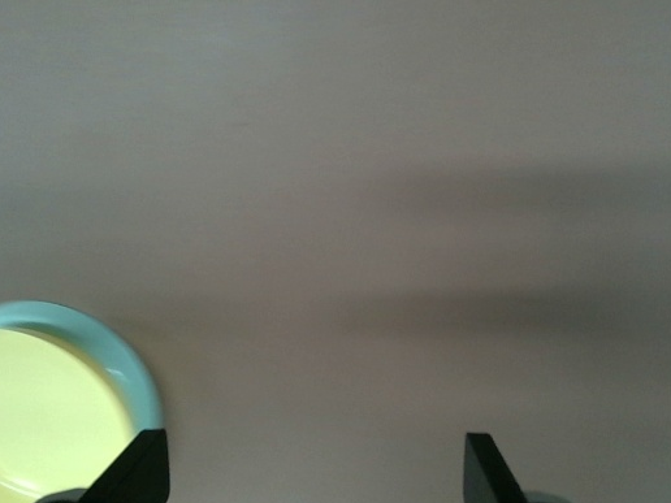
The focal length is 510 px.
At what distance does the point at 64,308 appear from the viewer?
0.402 metres

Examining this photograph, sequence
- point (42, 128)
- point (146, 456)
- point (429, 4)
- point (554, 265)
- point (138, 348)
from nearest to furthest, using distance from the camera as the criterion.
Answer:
point (146, 456) → point (429, 4) → point (554, 265) → point (42, 128) → point (138, 348)

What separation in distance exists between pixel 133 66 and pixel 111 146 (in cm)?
5.8

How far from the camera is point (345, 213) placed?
0.357 m

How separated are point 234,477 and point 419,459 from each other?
16.1 cm

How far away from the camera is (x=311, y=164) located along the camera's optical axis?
0.351 m

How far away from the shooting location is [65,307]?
403 millimetres

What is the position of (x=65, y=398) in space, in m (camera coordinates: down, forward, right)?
(0.116, 0.399, -0.212)

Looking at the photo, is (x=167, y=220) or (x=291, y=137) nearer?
(x=291, y=137)

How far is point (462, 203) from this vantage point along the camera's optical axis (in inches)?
13.53

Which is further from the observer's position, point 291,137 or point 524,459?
point 524,459

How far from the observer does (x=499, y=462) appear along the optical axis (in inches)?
4.92

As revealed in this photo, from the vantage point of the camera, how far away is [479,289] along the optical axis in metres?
0.358

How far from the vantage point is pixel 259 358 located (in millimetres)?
398

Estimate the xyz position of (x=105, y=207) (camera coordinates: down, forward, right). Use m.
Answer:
(-0.033, 0.382, -0.171)

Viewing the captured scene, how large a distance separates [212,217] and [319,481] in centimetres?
23.9

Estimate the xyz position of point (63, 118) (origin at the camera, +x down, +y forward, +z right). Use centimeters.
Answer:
(-9.5, 36.8, -19.5)

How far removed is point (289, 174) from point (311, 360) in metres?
0.145

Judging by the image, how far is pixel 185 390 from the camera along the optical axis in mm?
416

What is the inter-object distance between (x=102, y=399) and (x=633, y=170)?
1.363 ft

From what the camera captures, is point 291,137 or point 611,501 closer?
point 291,137

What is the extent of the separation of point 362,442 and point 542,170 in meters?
0.252

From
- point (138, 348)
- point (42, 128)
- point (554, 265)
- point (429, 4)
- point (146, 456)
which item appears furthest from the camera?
point (138, 348)
